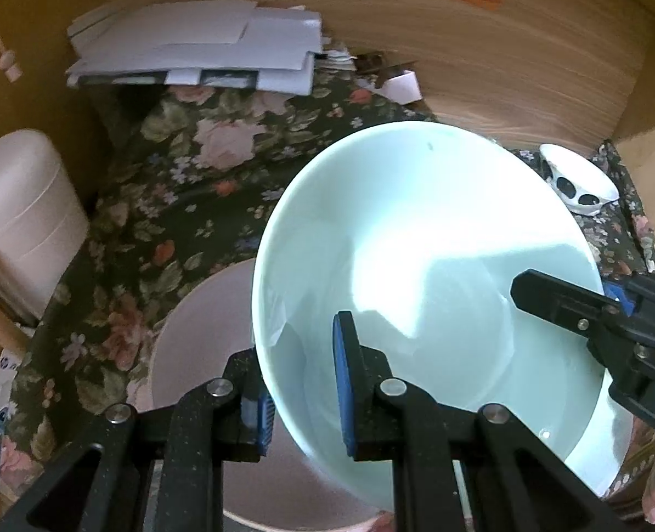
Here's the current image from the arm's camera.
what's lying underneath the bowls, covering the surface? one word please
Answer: cloth
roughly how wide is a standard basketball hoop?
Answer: a standard basketball hoop is about 18 inches (46 cm) across on the inside.
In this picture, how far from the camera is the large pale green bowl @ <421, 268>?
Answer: 14.9 cm.
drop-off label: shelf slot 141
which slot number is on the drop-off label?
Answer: slot 141
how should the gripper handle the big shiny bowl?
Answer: pinch it gently but firmly by the rim and keep it steady so it doesn't slip or knock into anything.
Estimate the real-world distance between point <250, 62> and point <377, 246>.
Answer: 16.7 cm.
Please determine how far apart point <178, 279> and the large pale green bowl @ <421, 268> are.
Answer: 18.5 cm.
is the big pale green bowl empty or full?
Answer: it's empty
